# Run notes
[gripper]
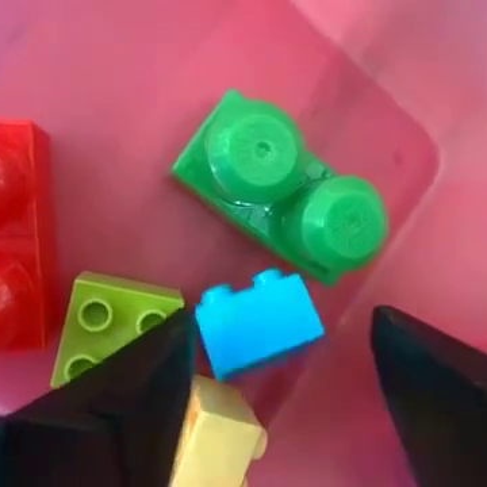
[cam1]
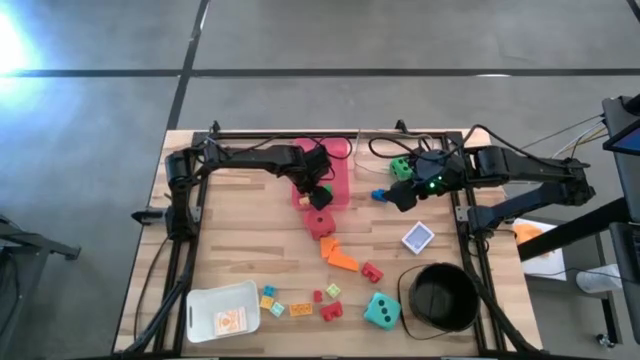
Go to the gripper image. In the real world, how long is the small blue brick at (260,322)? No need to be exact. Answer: roughly 3 centimeters
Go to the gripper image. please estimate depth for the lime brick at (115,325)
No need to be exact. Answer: roughly 12 centimeters
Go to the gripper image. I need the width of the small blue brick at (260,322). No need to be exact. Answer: roughly 2 centimeters
